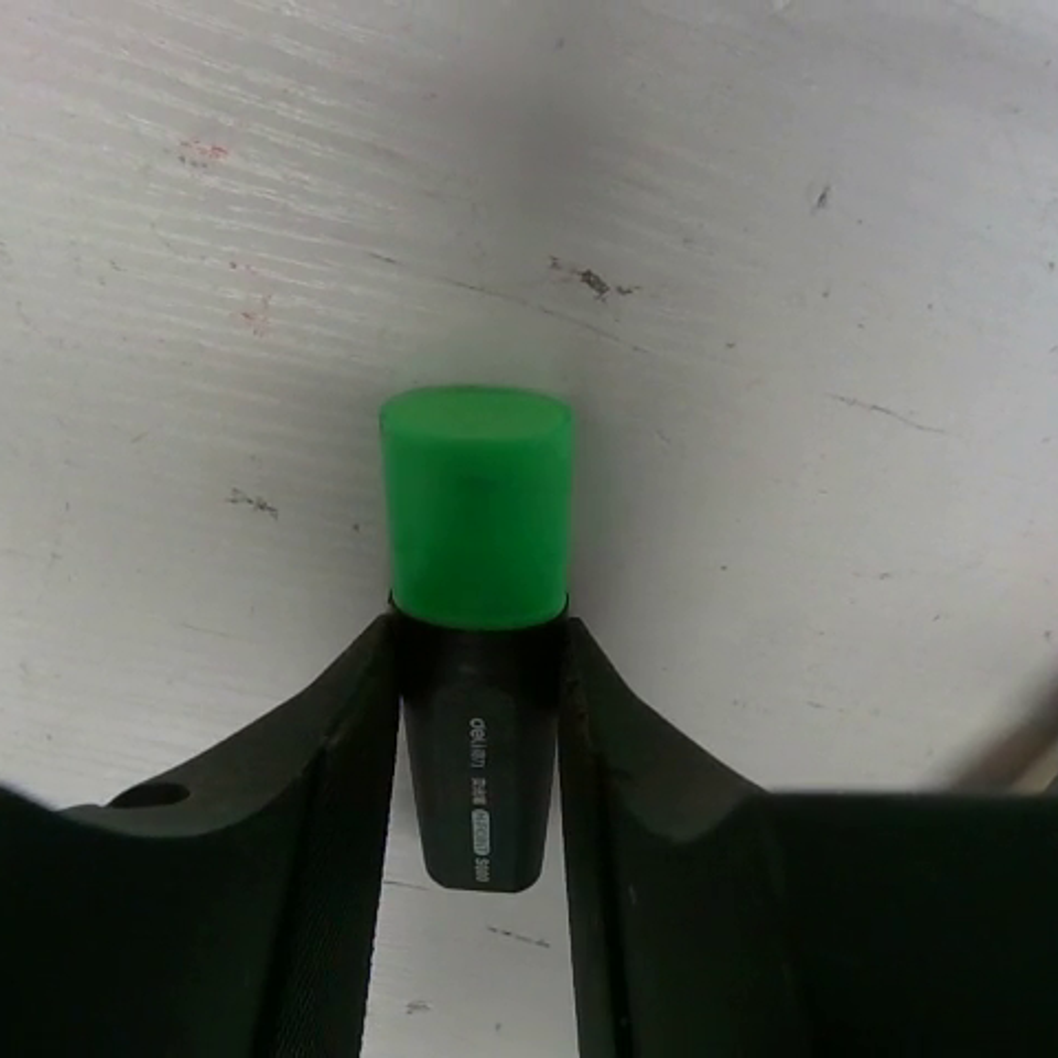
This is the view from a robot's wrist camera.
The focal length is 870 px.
Query: In the real world, how wide is the green-capped marker seen at [477, 452]?
Result: 2.5cm, roughly.
